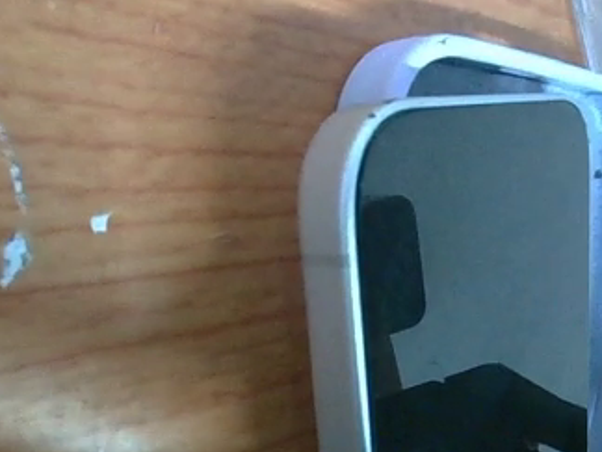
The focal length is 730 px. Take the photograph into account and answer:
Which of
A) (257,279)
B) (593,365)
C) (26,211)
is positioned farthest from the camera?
(593,365)

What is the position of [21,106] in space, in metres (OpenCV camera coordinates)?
(-0.028, -0.012, 0.075)

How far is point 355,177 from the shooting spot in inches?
3.09

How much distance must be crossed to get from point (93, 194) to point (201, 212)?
1.4cm

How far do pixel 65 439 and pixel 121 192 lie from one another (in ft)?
0.09

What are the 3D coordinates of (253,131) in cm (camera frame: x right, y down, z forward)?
(-0.6, -1.2, 9.5)

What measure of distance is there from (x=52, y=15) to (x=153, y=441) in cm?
4.9

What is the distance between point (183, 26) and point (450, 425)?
2.38 inches

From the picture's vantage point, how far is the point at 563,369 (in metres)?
0.12

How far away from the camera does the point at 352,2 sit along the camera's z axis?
0.10 metres

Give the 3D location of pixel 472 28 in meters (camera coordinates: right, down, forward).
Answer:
(0.029, -0.032, 0.123)

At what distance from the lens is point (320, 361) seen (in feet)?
0.28

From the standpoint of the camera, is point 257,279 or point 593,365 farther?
point 593,365

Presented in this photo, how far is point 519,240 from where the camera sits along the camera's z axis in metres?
0.11

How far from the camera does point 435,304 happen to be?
0.303ft

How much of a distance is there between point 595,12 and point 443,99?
0.247 feet

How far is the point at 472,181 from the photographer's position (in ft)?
0.32

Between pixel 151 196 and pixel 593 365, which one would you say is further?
pixel 593 365

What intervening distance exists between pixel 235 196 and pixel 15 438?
0.125 feet

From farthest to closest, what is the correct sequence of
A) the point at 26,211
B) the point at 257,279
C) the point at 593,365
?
the point at 593,365 → the point at 257,279 → the point at 26,211

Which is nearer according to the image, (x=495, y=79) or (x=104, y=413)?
(x=104, y=413)

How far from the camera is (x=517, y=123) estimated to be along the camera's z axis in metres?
0.11

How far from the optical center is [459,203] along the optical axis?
0.313 ft
